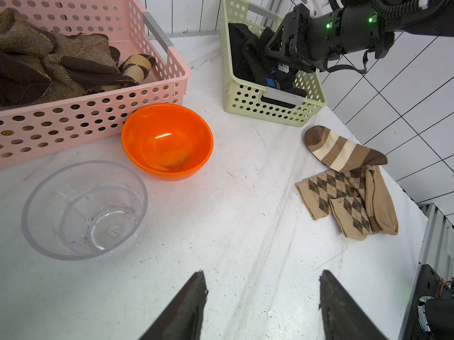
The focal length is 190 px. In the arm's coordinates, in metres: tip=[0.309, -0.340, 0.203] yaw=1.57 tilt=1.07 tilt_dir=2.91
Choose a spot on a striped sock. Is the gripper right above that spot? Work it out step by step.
Striped sock: pixel (342, 150)
Where the gripper would land: (200, 290)
Error right in the picture: about 0.268 m
Error up in the picture: about 0.253 m
Picture right, in the arm's axes = (cos(yaw), sin(yaw)) = (cos(1.57), sin(1.57)) = (0.001, 1.000)
Picture up, in the arm's axes = (-sin(yaw), cos(yaw)) = (-1.000, 0.001)
Move = error right * picture right + error up * picture up = 0.268 * (0.001, 1.000) + 0.253 * (-1.000, 0.001) = (-0.253, 0.268) m
Target = tip + move = (0.309, -0.340) + (-0.253, 0.268) = (0.056, -0.072) m
Length of the move = sqrt((-0.253)^2 + 0.268^2) = 0.369 m
Lined up (within 0.02 m)? 0.369 >= 0.02, so no
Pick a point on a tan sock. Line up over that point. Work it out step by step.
Tan sock: pixel (382, 203)
Where the gripper would land: (200, 290)
Error right in the picture: about 0.368 m
Error up in the picture: about 0.159 m
Picture right, in the arm's axes = (cos(yaw), sin(yaw)) = (cos(1.57), sin(1.57)) = (0.001, 1.000)
Picture up, in the arm's axes = (-sin(yaw), cos(yaw)) = (-1.000, 0.001)
Move = error right * picture right + error up * picture up = 0.368 * (0.001, 1.000) + 0.159 * (-1.000, 0.001) = (-0.159, 0.368) m
Target = tip + move = (0.309, -0.340) + (-0.159, 0.368) = (0.150, 0.028) m
Length of the move = sqrt((-0.159)^2 + 0.368^2) = 0.401 m
Already lined up (within 0.02 m)? 0.401 >= 0.02, so no
